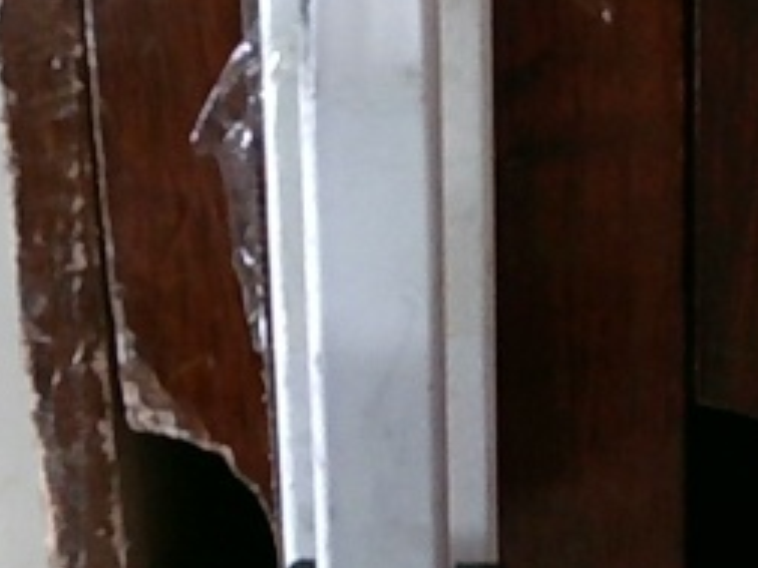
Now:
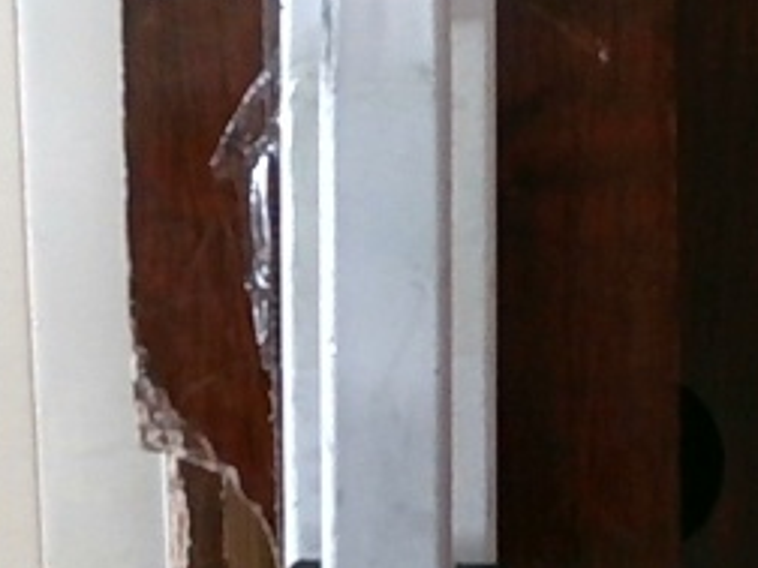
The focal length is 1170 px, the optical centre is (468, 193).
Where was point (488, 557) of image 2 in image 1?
on the gripper
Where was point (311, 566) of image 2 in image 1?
on the gripper
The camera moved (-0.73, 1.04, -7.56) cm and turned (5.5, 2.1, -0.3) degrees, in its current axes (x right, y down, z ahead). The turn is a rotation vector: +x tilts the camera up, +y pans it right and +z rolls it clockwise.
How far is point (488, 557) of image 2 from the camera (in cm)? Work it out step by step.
Same point in image 1: it moves with the camera, so can't triangulate
Depth ≈ 14.7 cm
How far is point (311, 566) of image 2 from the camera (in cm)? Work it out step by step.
Same point in image 1: it moves with the camera, so can't triangulate
Depth ≈ 15.3 cm
